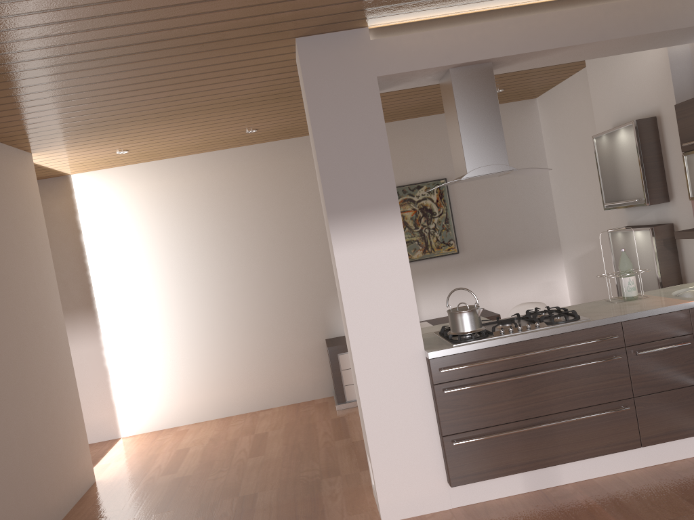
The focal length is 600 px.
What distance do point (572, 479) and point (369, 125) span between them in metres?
2.30

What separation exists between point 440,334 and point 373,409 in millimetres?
650

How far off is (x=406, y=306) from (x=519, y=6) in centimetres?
179

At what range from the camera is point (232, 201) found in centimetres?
613

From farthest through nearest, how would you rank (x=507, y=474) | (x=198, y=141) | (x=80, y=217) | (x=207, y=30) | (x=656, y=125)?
(x=80, y=217) > (x=198, y=141) > (x=656, y=125) > (x=507, y=474) > (x=207, y=30)

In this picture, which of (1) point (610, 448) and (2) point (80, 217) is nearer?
(1) point (610, 448)

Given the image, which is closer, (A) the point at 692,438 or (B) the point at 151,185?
(A) the point at 692,438

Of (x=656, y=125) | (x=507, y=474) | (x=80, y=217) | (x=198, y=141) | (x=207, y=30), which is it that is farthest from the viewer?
(x=80, y=217)

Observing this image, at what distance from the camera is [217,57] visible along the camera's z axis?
131 inches

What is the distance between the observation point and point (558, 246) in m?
6.40

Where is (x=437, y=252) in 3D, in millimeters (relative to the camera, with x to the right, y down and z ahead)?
(947, -82, 6288)

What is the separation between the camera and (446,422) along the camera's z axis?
10.7 feet

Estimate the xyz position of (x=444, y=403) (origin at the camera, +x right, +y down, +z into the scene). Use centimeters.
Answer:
(53, 78, 326)

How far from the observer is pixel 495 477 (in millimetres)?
3294

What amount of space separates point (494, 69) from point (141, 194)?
12.7 ft

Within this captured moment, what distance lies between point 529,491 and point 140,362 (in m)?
4.14

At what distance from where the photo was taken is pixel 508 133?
633 cm

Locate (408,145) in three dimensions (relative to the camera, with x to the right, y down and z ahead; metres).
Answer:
(0.64, -1.20, 6.25)

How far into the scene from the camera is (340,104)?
3261mm

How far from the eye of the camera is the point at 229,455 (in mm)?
4952

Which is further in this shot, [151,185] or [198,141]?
[151,185]

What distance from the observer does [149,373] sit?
20.0 feet

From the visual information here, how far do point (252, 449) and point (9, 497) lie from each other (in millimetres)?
1873
